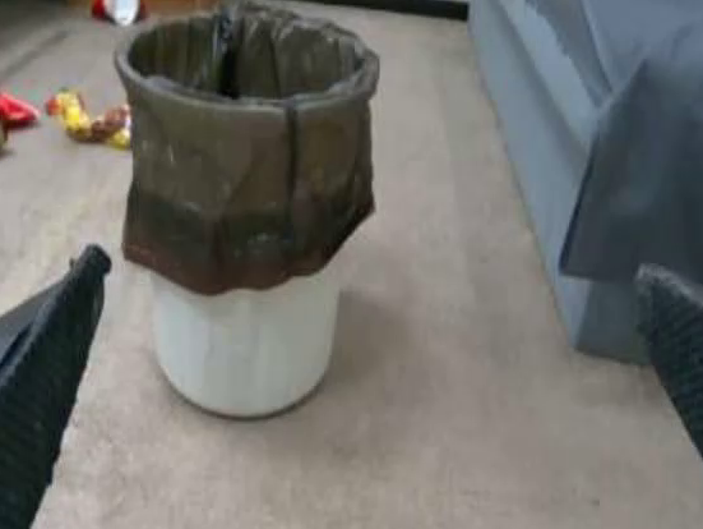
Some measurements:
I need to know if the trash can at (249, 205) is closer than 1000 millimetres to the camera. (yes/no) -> yes
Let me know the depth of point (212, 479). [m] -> approximately 0.556 metres
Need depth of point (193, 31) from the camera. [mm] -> approximately 651 millimetres
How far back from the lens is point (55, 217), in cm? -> approximately 85.7 centimetres
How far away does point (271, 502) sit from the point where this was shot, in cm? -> approximately 54.4 centimetres
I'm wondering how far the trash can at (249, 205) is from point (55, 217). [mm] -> approximately 478 millimetres
